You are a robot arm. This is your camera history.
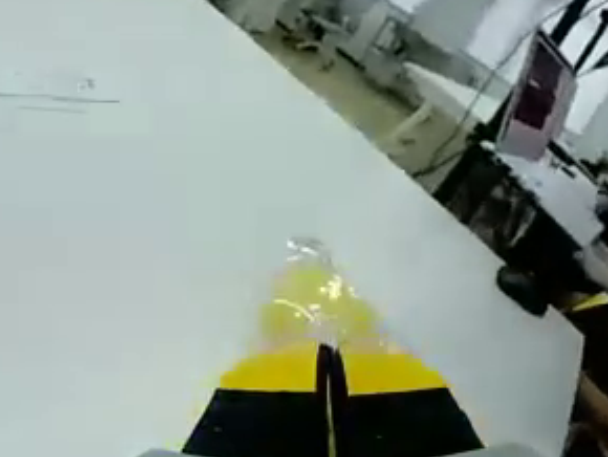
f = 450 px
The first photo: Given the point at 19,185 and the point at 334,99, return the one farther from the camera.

the point at 334,99

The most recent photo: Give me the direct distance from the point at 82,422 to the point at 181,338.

9.4 cm

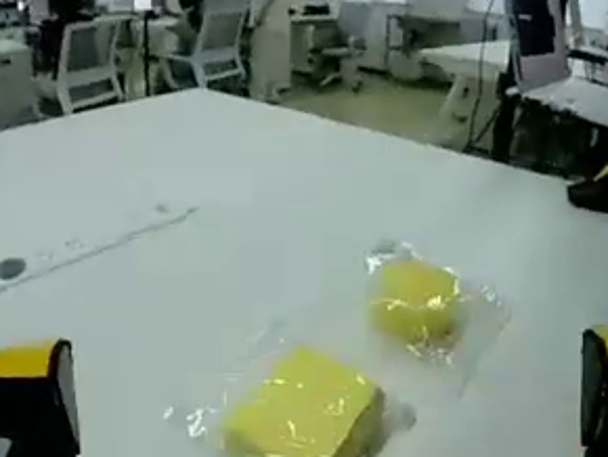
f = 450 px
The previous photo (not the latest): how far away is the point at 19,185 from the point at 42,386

16.1 cm

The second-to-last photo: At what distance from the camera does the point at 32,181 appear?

29.6 cm

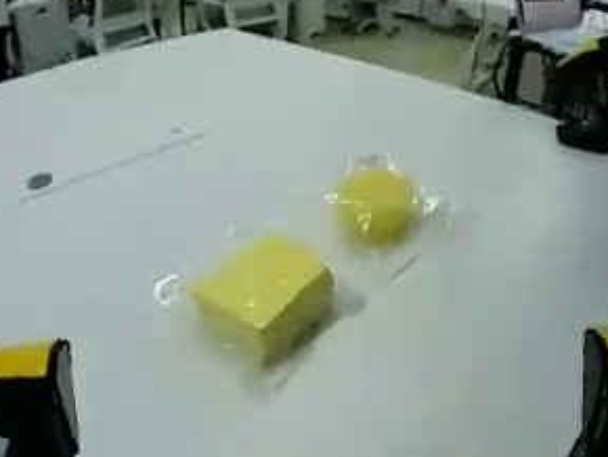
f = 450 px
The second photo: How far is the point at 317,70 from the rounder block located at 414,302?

456.4 cm

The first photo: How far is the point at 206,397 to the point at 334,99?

359.0 cm

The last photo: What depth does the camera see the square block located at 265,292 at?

31.6 cm

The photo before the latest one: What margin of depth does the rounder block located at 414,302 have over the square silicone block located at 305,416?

9.7 cm

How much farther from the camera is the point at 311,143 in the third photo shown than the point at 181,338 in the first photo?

31.5 cm

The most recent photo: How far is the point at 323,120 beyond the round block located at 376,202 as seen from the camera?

24.9 cm

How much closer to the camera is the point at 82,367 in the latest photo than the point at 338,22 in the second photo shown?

426.1 cm

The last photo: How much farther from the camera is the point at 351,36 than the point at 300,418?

389.4 cm

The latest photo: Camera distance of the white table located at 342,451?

25.6 cm

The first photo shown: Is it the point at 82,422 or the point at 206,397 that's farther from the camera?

the point at 206,397

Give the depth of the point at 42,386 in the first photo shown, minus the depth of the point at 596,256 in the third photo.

-18.2 cm

